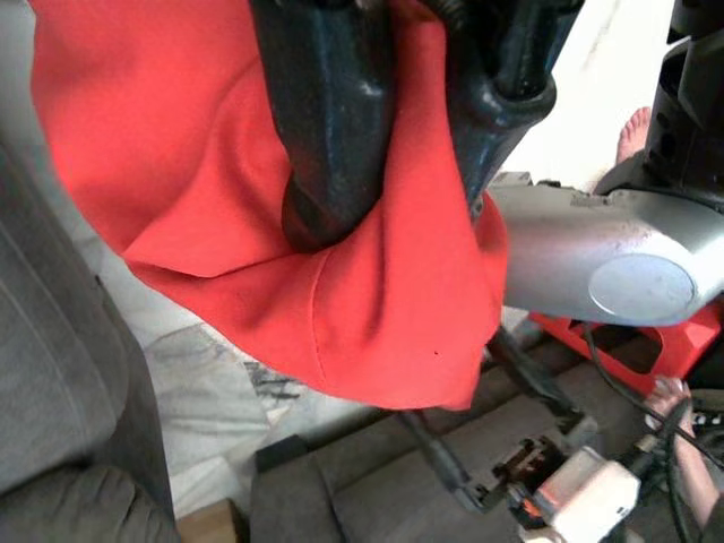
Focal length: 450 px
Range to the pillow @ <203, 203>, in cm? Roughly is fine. Estimated at 9 centimetres.
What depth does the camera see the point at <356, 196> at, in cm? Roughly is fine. About 6 centimetres.
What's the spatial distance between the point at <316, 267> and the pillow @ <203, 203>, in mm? About 32 millimetres.
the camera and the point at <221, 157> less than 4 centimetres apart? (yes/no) No
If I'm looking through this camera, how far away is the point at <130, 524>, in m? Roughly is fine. Looks like 0.42 metres.
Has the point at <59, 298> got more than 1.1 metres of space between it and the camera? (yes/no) No
